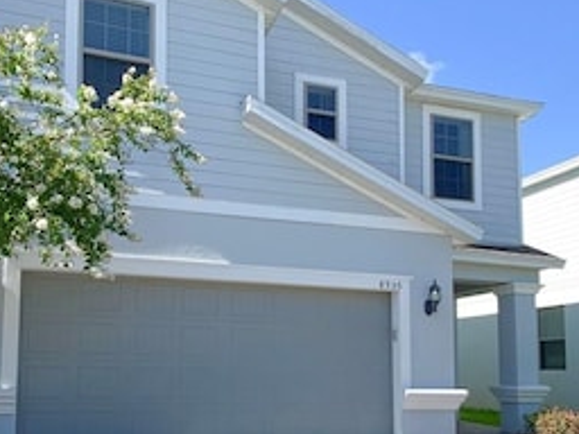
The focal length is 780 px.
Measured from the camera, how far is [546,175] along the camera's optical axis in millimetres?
20073

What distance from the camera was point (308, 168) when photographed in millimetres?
11486

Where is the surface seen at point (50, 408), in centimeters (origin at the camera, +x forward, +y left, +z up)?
(1012, 304, -242)

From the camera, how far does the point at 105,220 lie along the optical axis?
8.14m

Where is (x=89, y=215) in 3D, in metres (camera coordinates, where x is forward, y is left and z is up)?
(7.78, 1.98, 0.02)

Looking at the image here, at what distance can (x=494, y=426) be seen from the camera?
55.6 feet

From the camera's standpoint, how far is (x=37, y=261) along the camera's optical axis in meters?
9.83

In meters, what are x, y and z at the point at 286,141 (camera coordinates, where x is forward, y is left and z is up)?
(11.33, 0.05, 1.11)

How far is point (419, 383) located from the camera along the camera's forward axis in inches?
466

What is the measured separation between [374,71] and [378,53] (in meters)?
0.34

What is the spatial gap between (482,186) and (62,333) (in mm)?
8642

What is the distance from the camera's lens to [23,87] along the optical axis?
7742 mm

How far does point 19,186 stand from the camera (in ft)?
24.5

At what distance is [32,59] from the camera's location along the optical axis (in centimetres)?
796

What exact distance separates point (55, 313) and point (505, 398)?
873 cm

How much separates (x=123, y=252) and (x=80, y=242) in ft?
8.22
